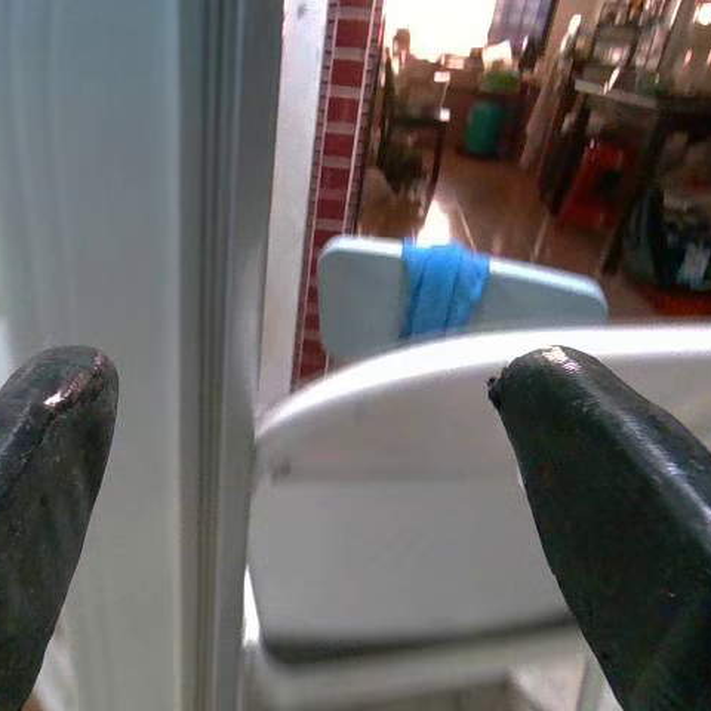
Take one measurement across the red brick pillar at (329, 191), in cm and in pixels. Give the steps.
Real size ~ 7.4 cm
Opposite edges: (312, 190), (359, 195)
Size in pixels = sqrt((359 - 312)**2 + (195 - 190)**2) = 47 px
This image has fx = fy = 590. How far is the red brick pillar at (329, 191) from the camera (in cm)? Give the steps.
Depth = focal length * real size / size in pixels = 590 * 7.4 / 47 = 92.9 cm
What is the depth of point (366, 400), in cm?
27.7
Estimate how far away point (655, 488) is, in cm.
6.5
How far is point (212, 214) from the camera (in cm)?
25.1
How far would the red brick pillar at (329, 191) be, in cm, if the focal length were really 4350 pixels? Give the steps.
Depth = focal length * real size / size in pixels = 4350 * 7.4 / 47 = 684.9 cm
